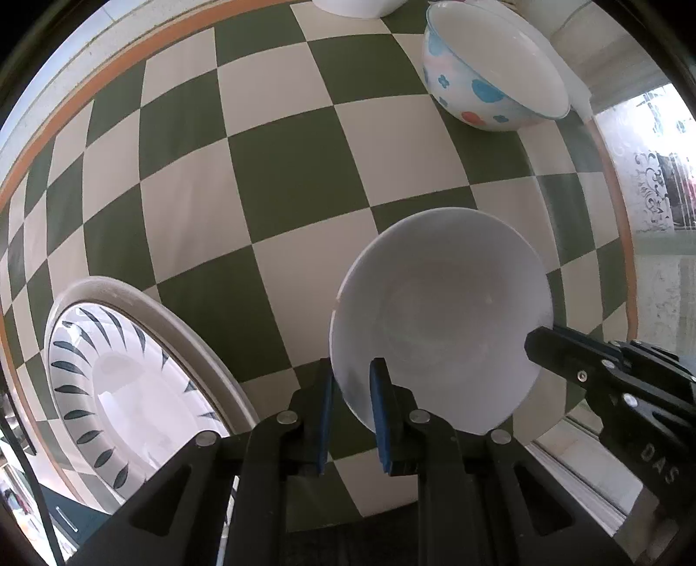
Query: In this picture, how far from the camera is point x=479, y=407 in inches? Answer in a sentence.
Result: The photo places point x=479, y=407 at a depth of 5.1 in.
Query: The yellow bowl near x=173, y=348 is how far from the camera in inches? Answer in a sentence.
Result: I'd need a view that shows the yellow bowl, and this one doesn't.
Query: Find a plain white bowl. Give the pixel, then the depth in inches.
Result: x=438, y=313, 5.9 in
